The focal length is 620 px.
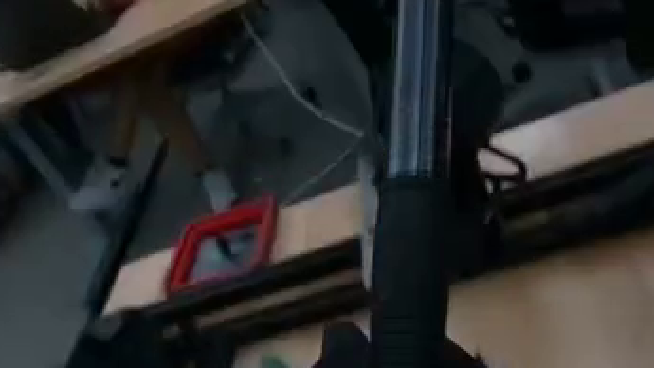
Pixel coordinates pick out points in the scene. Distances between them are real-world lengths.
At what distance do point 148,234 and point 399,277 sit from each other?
2422 mm

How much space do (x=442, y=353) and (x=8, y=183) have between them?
3.539 m

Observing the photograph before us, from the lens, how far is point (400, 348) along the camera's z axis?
0.266 feet

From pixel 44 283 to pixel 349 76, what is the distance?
148.2cm

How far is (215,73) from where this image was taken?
2410 mm

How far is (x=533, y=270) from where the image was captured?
0.443m

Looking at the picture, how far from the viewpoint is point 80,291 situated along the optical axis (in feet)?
7.407

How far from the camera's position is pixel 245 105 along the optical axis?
110.10 inches

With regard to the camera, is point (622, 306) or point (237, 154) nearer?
point (622, 306)

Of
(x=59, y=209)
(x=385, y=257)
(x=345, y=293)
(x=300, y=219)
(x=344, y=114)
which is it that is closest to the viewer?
(x=385, y=257)

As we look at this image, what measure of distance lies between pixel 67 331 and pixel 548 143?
1.970m

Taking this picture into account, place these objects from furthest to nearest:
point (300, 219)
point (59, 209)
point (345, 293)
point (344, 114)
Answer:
point (59, 209)
point (344, 114)
point (300, 219)
point (345, 293)

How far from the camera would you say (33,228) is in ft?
9.500

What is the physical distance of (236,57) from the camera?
8.059ft

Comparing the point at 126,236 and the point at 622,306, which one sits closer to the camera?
the point at 622,306

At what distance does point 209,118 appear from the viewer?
9.312 ft

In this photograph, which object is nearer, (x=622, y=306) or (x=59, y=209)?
(x=622, y=306)

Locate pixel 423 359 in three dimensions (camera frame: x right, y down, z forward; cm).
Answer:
(1.3, 2.4, 8.0)

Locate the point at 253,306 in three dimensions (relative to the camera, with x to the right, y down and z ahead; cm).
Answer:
(-6.4, 10.6, 52.4)

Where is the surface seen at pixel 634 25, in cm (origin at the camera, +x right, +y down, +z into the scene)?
(8.7, -4.4, 17.8)

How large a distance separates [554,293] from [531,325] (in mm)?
31

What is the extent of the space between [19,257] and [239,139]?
113.8 centimetres

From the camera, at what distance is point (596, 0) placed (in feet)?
0.630
